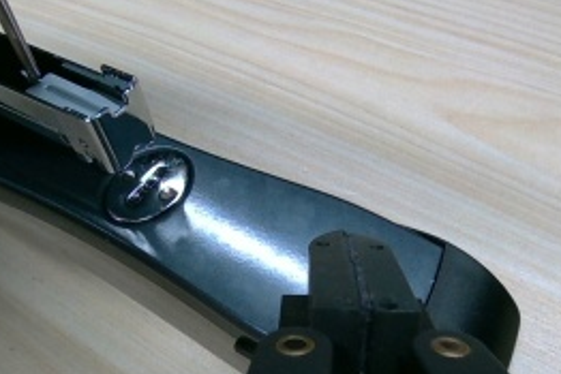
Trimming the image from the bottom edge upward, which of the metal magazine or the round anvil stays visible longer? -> the metal magazine
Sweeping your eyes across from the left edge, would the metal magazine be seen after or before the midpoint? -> before
